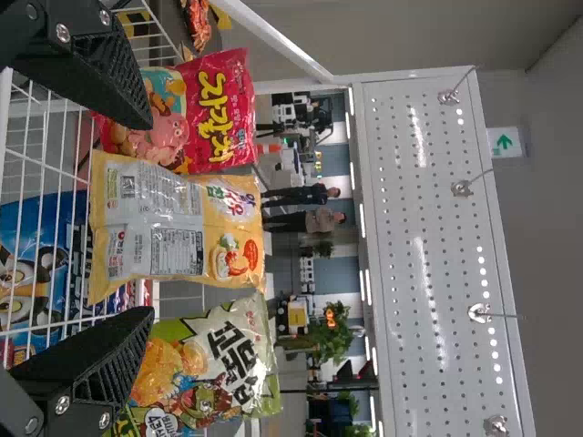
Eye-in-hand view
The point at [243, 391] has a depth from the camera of forty-seven centimetres.
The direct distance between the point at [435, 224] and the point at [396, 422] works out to twenty-seven centimetres.
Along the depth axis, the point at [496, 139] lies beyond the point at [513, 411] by two hundred twelve centimetres.
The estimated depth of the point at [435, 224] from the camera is fifty-one centimetres.
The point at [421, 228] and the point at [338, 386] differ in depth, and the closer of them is the point at [421, 228].
